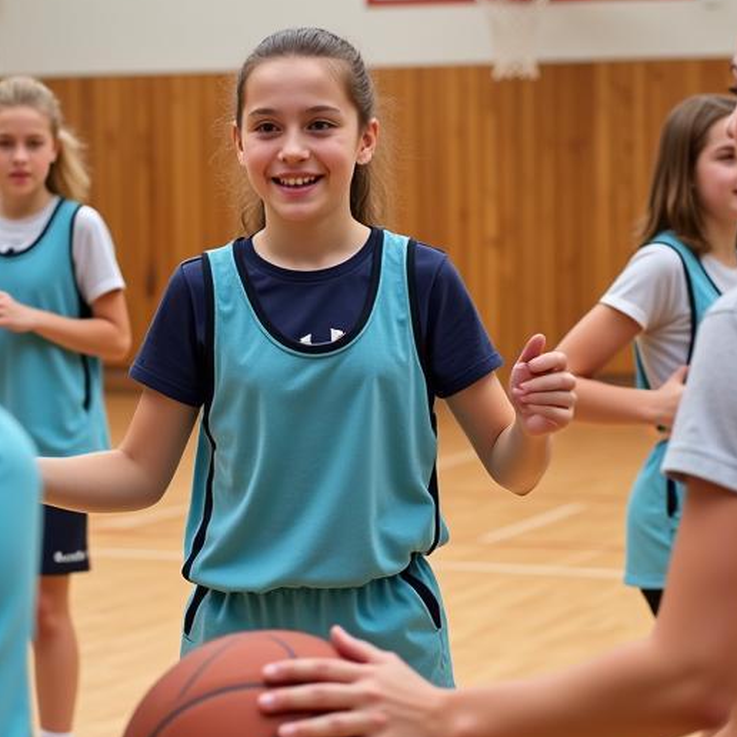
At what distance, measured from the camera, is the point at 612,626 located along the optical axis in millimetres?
7157

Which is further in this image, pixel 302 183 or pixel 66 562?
pixel 66 562

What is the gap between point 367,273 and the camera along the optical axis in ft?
9.31

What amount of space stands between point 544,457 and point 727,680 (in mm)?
1118

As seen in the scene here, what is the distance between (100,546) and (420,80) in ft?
18.4

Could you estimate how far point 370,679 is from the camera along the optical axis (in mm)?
1659

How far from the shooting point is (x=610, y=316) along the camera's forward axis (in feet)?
13.2

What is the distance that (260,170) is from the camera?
2851 millimetres

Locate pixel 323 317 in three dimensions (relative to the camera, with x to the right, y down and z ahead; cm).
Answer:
(-7, -7, 279)

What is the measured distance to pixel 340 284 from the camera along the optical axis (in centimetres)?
282

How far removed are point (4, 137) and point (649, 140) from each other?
8.84 metres

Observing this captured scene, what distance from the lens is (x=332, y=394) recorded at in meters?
2.75

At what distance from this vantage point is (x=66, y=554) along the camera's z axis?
4.92m

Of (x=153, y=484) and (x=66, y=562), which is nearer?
(x=153, y=484)

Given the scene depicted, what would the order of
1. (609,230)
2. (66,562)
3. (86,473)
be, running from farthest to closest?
(609,230) → (66,562) → (86,473)

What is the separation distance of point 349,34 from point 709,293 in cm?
1005

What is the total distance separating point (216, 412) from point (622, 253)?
436 inches

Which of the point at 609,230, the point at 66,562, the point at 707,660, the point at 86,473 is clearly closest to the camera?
the point at 707,660

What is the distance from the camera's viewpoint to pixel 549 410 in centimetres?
255

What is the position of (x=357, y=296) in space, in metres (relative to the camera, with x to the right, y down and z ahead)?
(-0.02, -0.11, 2.81)

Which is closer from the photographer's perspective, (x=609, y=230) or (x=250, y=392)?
(x=250, y=392)

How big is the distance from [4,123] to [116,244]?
31.6ft

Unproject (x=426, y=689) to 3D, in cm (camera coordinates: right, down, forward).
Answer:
(5, 28, 167)
